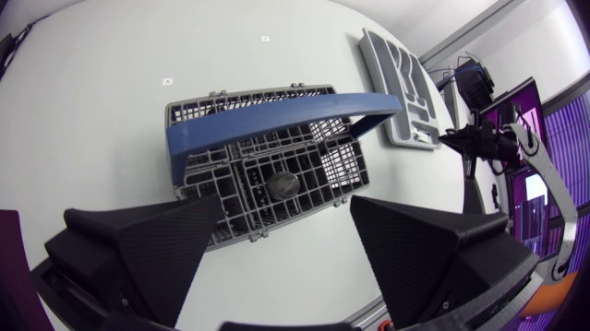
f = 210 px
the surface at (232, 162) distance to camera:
19.9cm
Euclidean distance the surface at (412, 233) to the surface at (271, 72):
39.2cm
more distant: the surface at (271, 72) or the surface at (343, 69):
the surface at (343, 69)
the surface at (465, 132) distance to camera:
33.4cm
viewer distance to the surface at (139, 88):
26.5cm
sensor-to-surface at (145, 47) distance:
27.9cm
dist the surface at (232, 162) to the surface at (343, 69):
41.2cm
